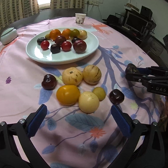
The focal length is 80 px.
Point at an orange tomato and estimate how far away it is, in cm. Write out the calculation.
Position in the image: (68, 94)
Endpoints: (56, 95), (80, 95)
Size in pixels = 80 − 56 = 24 px
True size ≈ 4.2 cm
Depth = focal length × true size ÷ size in pixels = 80 × 4.2 ÷ 24 = 14.0 cm
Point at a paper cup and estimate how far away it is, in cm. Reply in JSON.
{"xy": [80, 19], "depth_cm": 39.6}
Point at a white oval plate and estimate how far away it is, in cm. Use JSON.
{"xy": [40, 54], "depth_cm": 22.4}
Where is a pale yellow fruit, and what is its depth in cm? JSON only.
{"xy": [88, 102], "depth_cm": 12.4}
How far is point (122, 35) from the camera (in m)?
0.389
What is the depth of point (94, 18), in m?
1.005
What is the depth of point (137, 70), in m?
0.158
